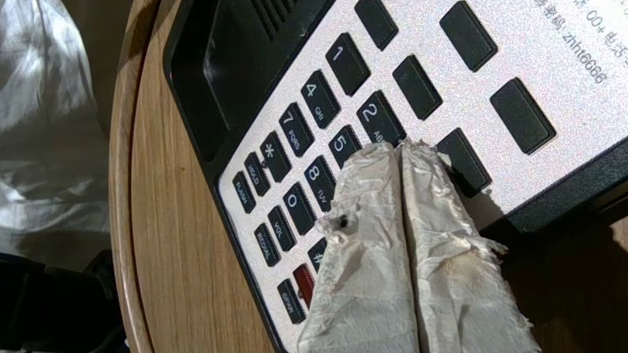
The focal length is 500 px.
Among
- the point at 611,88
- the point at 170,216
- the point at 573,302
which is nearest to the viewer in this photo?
the point at 611,88

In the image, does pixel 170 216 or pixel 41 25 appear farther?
pixel 41 25

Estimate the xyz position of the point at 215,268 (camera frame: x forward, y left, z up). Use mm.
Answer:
(269, 52, -50)

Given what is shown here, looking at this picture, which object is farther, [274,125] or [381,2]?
[274,125]

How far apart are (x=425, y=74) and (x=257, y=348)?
176 mm

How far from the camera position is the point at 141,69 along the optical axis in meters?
0.319

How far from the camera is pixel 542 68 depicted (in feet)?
0.322

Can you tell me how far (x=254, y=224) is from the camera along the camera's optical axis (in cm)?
18.7

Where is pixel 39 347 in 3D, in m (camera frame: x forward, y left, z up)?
(0.515, 0.274, -0.172)

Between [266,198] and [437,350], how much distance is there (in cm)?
11.3

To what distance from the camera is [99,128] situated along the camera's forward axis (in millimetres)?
542

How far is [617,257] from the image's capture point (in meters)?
0.130

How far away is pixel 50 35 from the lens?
447mm

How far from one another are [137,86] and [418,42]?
0.245m

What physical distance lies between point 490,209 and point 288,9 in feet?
0.293

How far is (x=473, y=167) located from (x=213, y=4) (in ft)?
0.447

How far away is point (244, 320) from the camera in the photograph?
251mm

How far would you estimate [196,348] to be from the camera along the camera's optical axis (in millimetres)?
283

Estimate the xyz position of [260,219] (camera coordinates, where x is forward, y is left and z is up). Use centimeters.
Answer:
(18.4, 1.9, -1.6)

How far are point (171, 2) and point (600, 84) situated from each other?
0.249 metres

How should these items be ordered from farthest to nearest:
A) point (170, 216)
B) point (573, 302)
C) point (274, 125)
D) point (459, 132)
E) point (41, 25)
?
point (41, 25)
point (170, 216)
point (274, 125)
point (573, 302)
point (459, 132)

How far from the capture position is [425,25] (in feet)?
0.389

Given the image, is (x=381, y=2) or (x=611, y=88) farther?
(x=381, y=2)
